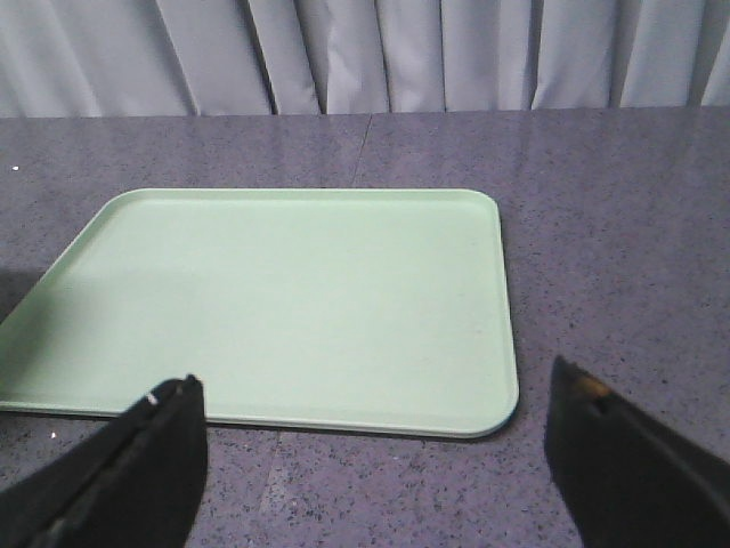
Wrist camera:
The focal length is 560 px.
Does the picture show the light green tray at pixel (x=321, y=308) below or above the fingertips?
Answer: Above.
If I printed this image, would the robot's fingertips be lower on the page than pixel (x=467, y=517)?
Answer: No.
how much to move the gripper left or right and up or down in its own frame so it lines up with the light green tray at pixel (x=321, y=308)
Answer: 3.6 cm left, 11.3 cm down.
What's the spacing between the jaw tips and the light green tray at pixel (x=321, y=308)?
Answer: 31.2 cm.
